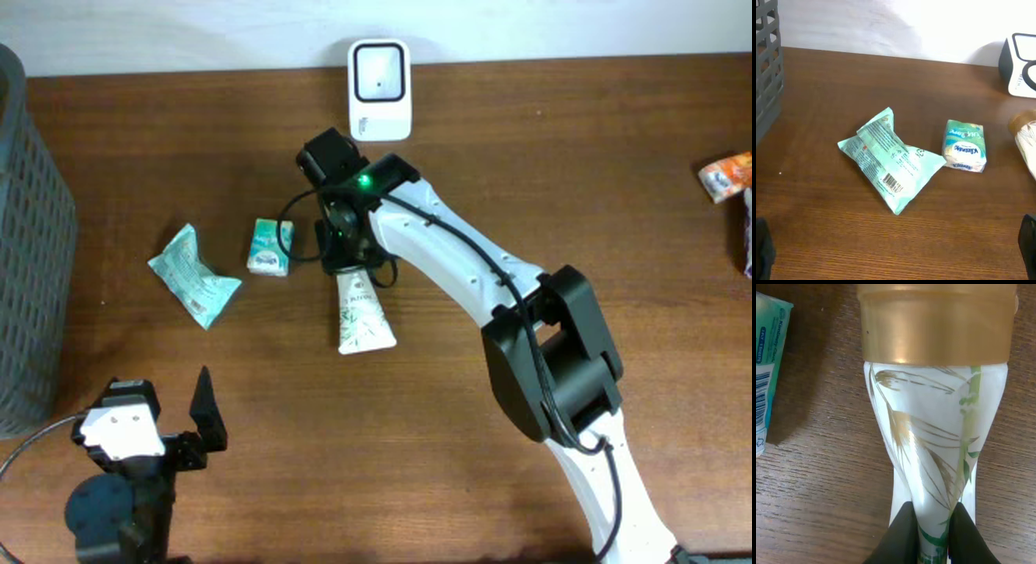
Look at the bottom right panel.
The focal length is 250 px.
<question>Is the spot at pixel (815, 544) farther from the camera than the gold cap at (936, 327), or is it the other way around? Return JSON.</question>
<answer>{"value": "spot at pixel (815, 544)"}</answer>
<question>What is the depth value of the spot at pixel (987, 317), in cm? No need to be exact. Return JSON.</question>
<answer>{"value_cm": 8}</answer>
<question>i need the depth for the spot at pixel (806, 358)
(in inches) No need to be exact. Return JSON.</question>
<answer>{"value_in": 5}</answer>
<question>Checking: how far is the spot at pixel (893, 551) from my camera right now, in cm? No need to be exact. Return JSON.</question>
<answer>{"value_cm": 6}</answer>
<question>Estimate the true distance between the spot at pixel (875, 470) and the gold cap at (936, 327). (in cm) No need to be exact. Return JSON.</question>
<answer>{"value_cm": 8}</answer>
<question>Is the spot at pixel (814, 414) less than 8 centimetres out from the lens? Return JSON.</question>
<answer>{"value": false}</answer>
